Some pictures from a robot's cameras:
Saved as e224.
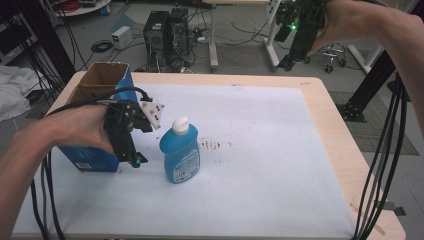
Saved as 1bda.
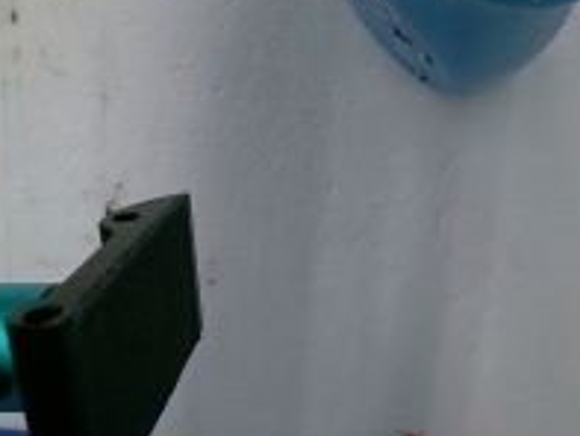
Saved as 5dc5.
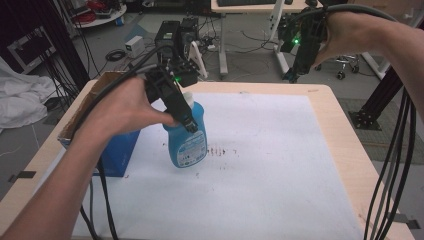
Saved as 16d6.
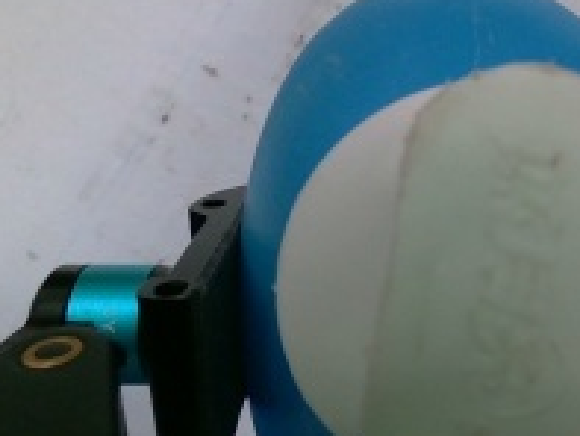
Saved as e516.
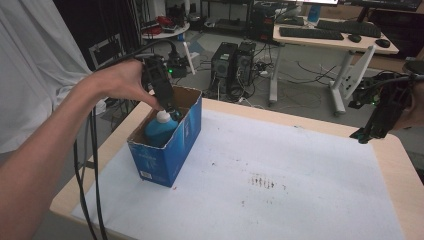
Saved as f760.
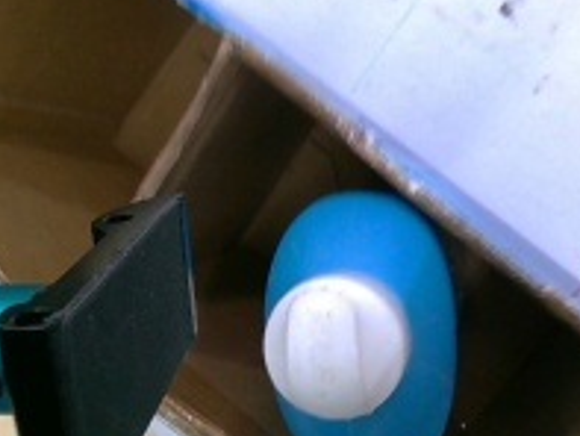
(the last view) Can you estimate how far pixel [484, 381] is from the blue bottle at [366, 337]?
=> About 21.2 centimetres
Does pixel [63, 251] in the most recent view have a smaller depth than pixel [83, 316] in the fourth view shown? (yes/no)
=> No
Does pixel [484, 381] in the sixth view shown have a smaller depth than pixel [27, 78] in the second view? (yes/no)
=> No
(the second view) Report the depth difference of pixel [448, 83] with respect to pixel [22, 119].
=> About -4.6 centimetres
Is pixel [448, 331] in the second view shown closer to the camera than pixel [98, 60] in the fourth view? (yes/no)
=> Yes
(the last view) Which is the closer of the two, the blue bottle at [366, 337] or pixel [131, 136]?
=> The blue bottle at [366, 337]
